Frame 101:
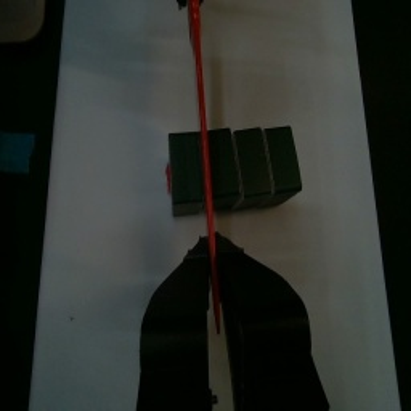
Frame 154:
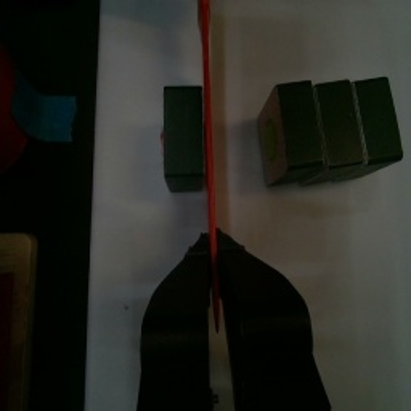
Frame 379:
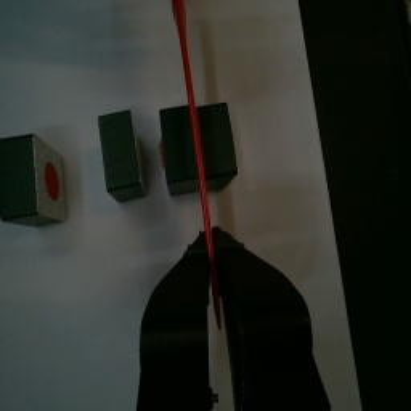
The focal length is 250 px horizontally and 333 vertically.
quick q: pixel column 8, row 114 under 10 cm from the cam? No.
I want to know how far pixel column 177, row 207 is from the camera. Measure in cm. 16.6
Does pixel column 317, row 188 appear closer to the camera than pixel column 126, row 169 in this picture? No.
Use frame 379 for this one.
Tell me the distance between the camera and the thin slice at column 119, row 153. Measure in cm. 13.2
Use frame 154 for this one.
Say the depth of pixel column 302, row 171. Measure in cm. 11.8
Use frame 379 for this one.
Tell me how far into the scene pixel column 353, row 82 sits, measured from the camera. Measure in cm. 18.8
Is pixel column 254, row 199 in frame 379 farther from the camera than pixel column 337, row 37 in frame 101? No.
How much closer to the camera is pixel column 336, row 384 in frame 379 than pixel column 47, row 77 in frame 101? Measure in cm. 2.7
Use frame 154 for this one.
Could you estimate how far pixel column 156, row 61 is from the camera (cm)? 15.4
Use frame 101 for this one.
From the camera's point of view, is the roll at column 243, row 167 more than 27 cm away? No.
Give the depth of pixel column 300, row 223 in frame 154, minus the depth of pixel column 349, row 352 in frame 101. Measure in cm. -2.4
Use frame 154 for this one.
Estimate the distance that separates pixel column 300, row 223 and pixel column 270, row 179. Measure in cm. 2.8
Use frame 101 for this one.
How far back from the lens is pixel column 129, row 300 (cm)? 16.1
